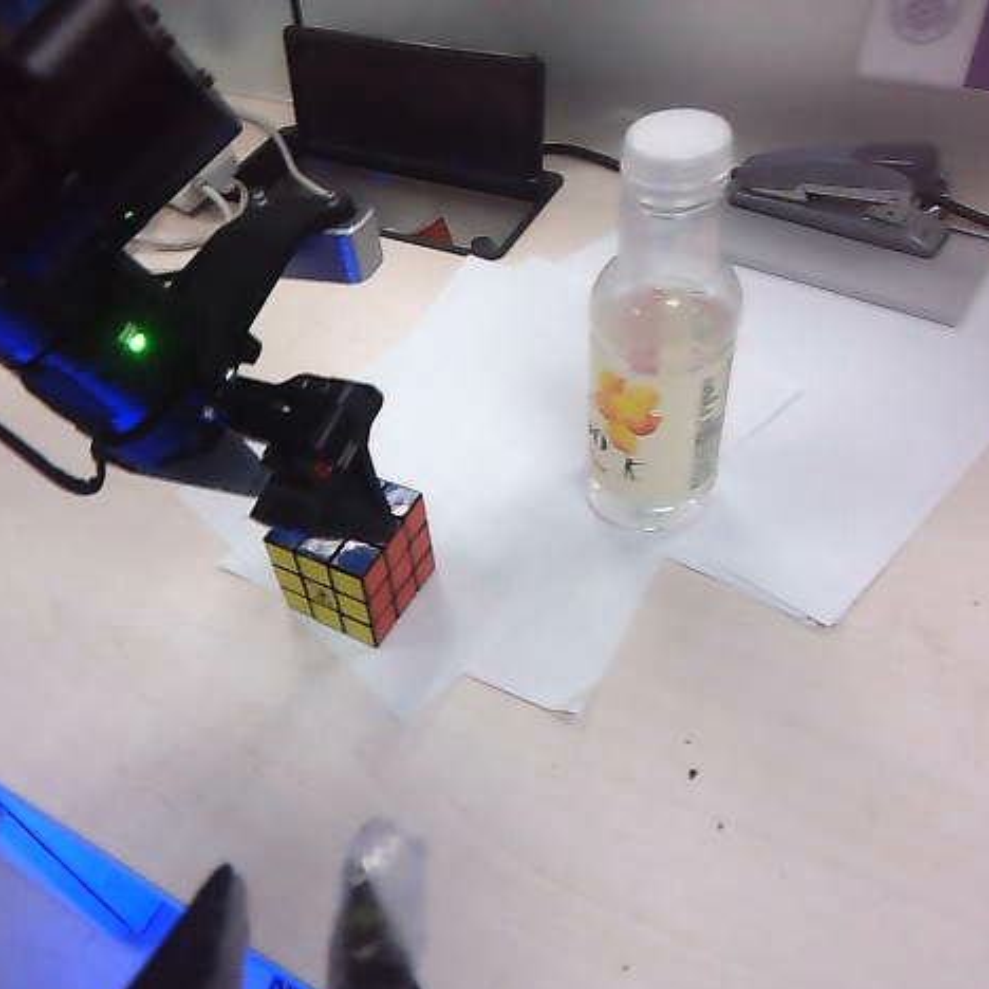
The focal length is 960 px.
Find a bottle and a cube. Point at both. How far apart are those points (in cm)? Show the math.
Bottle: at (668, 296), depth ~ 39.7 cm
Cube: at (345, 582), depth ~ 44.2 cm
Gap in the image plane ~ 18.1 cm
Depth gap = 44.2 - 39.7 = 4.5 cm
Straight-line distance = sqrt(gap in the image plane**2 + depth gap**2) = sqrt(18.1**2 + 4.5**2) = 18.7 cm
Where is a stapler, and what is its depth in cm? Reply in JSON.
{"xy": [875, 191], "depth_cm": 59.6}
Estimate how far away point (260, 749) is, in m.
0.446
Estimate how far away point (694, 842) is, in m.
0.391
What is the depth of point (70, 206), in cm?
27.5
